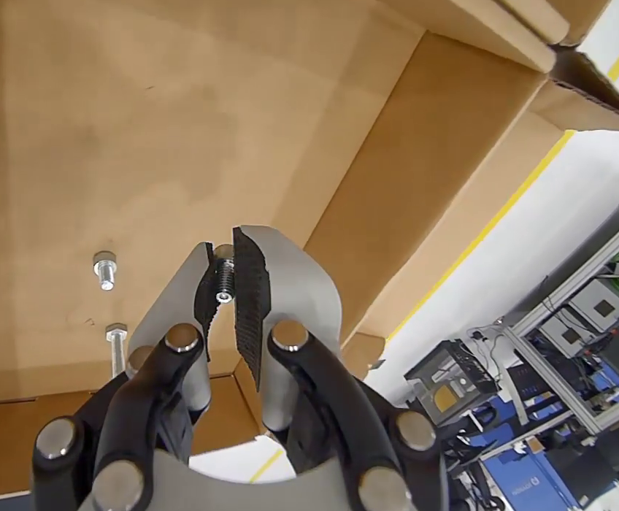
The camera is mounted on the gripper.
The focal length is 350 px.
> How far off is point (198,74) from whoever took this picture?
approx. 0.14 meters
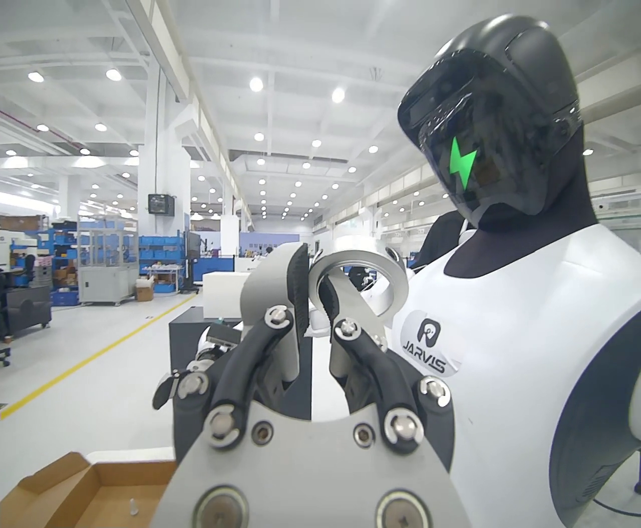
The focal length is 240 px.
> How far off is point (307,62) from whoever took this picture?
approx. 3.98 meters
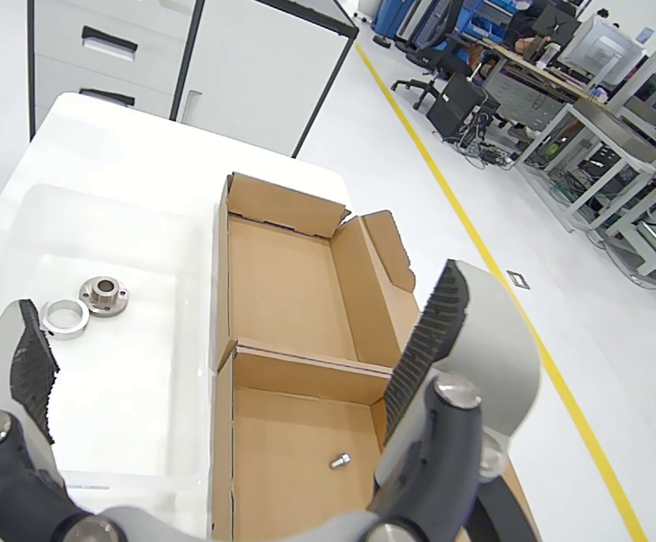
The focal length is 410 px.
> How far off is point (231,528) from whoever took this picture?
approx. 0.30 meters
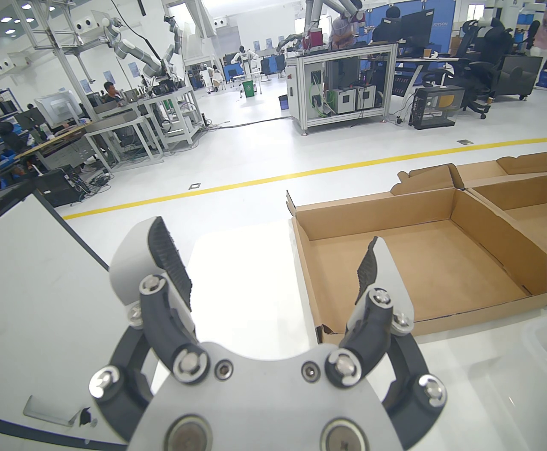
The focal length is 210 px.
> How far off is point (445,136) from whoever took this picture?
approx. 2.26 meters
